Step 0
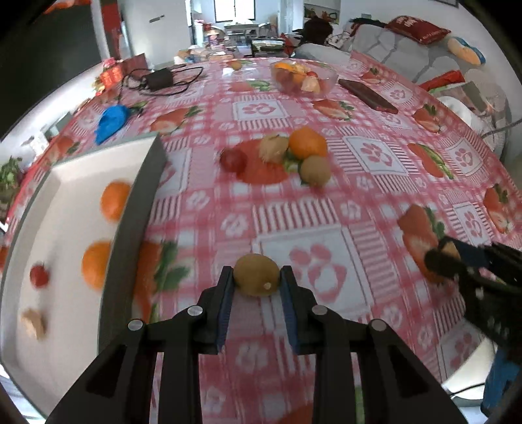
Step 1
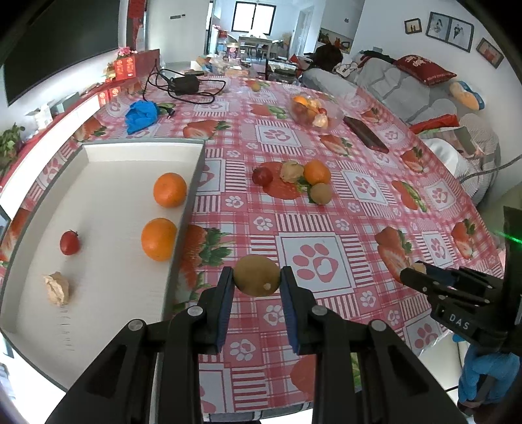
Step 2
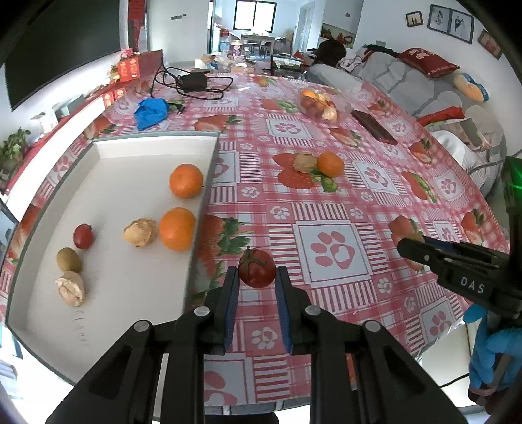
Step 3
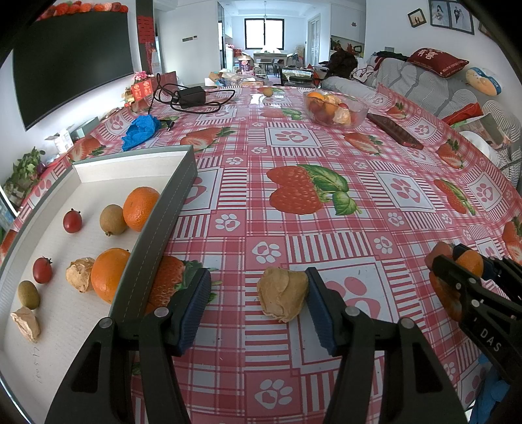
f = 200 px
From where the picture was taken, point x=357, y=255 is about 13cm away.
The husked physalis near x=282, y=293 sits 10cm from the camera.
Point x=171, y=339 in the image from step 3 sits 6cm from the camera.
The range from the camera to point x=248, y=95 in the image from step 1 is 46cm.
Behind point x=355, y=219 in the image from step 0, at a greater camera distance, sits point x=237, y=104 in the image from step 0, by 12cm.
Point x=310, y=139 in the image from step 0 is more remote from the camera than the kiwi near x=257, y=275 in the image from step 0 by 6cm.
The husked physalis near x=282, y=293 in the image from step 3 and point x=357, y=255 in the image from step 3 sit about 7cm from each other.
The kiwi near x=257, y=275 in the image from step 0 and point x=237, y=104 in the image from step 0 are 27cm apart.
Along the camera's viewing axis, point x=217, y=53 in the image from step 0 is 72cm out.
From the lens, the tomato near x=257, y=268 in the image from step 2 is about 11cm away.
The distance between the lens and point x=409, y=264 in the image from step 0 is 12cm.
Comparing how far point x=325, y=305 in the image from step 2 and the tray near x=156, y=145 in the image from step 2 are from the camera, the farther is the tray near x=156, y=145 in the image from step 2.
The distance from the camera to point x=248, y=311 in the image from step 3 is 11cm.
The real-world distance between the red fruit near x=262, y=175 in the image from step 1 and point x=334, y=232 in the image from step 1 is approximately 11cm.
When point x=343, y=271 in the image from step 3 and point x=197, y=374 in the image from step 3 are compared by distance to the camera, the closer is point x=197, y=374 in the image from step 3.
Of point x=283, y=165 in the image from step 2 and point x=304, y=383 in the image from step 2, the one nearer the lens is point x=304, y=383 in the image from step 2.
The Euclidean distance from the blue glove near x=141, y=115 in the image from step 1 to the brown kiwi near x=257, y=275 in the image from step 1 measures 40cm.
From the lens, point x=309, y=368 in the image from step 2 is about 12cm away.
